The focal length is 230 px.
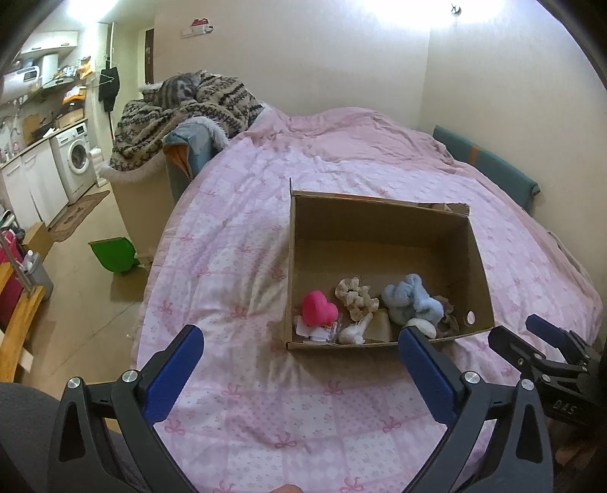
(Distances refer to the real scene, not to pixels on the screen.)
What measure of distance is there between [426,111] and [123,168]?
2.04m

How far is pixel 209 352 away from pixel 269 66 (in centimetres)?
170.0

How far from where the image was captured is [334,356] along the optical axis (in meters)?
0.29

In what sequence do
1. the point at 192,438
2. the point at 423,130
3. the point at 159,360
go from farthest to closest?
the point at 423,130 > the point at 192,438 > the point at 159,360

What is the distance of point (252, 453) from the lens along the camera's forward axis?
0.19m

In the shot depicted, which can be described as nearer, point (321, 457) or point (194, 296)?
point (321, 457)

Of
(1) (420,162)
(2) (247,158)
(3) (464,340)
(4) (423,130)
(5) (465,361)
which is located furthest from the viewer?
(4) (423,130)

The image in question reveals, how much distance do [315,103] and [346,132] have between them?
0.41 metres

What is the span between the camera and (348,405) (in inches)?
9.45

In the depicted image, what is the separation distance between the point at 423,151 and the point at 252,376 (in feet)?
4.76

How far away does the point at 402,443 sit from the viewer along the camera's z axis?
0.631 ft

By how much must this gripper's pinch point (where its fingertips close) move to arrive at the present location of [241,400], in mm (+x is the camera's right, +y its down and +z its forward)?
(-70, 134, 103)

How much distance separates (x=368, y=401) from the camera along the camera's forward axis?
0.797 ft

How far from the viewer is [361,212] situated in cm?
31.9

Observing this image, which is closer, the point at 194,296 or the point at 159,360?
the point at 159,360

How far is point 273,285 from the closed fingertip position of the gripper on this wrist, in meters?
0.25

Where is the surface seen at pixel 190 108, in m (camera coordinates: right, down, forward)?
(-0.327, -0.442, 0.533)

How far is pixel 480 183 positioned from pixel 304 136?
39.03 inches

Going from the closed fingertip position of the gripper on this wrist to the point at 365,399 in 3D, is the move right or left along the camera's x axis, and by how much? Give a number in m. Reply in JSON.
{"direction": "right", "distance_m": 0.081}

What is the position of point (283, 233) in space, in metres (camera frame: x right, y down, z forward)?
(-0.036, -0.049, 0.469)

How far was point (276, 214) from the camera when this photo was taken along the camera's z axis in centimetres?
51.9

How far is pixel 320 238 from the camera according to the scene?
38.1 cm

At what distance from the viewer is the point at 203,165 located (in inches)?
21.61

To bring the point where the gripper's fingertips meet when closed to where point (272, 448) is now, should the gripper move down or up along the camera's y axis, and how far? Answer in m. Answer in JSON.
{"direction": "down", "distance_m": 0.177}

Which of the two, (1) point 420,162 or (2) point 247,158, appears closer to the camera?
(2) point 247,158

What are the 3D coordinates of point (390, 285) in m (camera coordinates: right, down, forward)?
(0.133, 0.041, 0.328)

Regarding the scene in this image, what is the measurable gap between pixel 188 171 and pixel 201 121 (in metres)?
0.19
